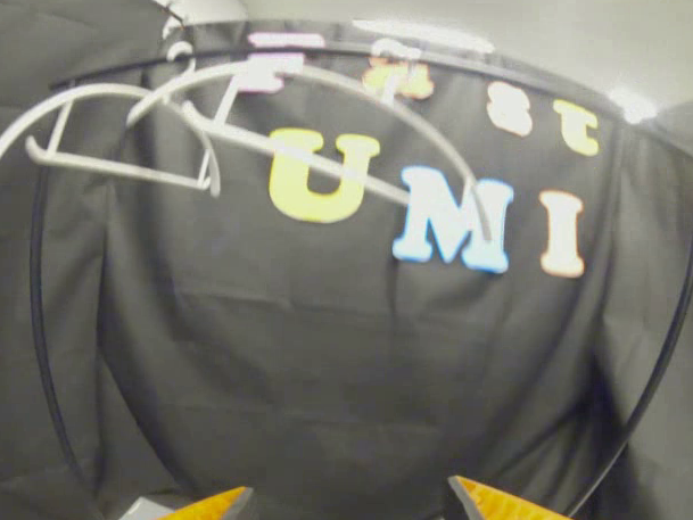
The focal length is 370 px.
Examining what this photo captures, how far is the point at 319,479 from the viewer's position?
921 millimetres

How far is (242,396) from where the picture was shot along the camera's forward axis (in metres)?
0.951

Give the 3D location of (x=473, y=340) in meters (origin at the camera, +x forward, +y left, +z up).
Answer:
(1.005, -0.381, -0.263)

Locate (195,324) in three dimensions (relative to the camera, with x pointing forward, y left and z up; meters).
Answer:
(0.971, 0.440, -0.203)

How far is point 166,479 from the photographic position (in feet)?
3.133

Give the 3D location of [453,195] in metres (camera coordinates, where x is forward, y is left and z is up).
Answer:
(1.064, -0.324, 0.232)

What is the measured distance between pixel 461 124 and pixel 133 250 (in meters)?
1.127

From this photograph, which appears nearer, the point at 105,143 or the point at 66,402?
the point at 66,402

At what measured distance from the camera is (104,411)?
86.2cm

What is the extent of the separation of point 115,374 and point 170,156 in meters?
0.808

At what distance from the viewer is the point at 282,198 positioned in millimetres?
1052

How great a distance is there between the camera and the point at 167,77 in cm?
102.2

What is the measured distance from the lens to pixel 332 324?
994 millimetres

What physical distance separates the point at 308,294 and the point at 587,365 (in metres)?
0.959

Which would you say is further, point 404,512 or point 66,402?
point 404,512

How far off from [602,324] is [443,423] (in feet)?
2.140

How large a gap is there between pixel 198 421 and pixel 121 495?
472 mm

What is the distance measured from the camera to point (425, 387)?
97.9 centimetres

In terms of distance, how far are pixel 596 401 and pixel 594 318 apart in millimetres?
332

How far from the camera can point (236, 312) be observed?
0.984 meters
